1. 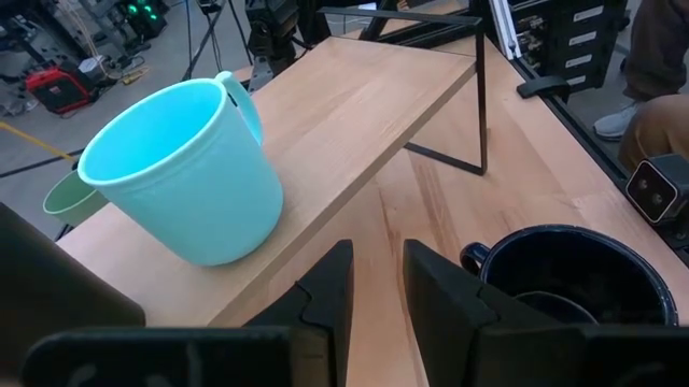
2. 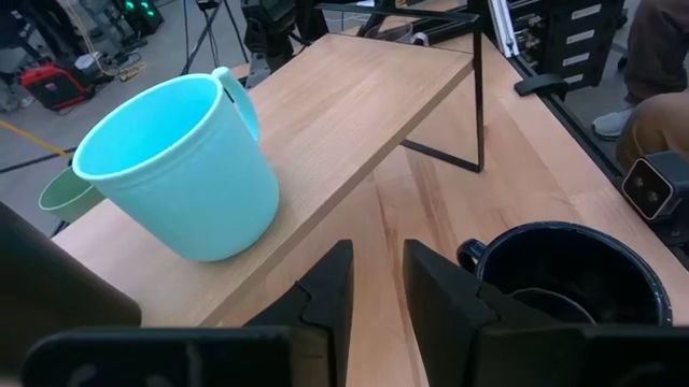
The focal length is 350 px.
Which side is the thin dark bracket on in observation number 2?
Right.
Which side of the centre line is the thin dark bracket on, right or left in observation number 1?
Right.
